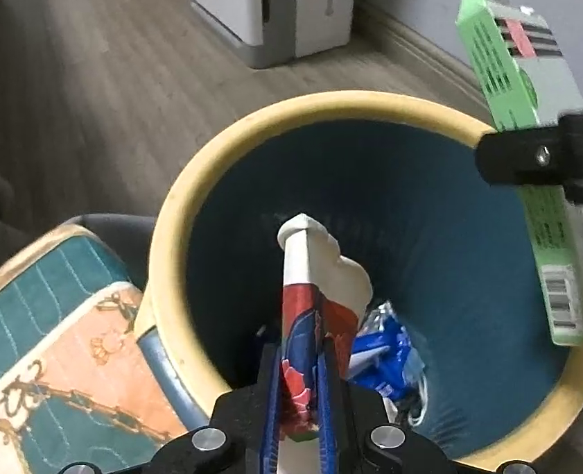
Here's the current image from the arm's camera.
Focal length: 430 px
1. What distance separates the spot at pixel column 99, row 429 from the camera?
About 18.4 cm
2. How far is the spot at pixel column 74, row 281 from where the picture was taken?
About 23.0 cm
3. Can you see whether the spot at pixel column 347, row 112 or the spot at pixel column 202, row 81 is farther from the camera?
The spot at pixel column 202, row 81
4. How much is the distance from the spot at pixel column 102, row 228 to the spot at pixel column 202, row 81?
About 53.4 cm
